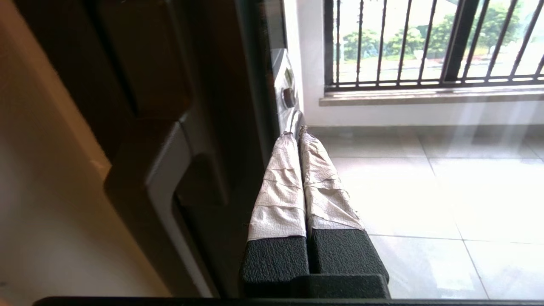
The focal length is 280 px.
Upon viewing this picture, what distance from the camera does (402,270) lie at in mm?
1290

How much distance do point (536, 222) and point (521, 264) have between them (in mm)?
295

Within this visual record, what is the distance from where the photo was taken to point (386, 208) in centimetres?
156.5

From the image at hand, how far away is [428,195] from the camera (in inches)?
62.62

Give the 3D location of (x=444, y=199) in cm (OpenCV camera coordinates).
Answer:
(98.0, 24.4, 155.8)

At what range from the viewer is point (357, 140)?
2012mm

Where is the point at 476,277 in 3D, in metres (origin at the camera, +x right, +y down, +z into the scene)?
(0.921, 0.545, 1.229)

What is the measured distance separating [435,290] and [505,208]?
0.668 m

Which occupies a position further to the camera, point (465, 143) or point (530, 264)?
point (465, 143)

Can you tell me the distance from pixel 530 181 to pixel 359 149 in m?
0.966

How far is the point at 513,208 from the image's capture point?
4.786ft

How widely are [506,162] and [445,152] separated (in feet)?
1.108

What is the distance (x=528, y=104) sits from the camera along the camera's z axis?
5.788 feet

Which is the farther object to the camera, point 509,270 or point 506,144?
point 506,144

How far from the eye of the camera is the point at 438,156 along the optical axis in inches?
70.83

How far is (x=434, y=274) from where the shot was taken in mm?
1261

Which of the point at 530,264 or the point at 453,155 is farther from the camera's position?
the point at 453,155
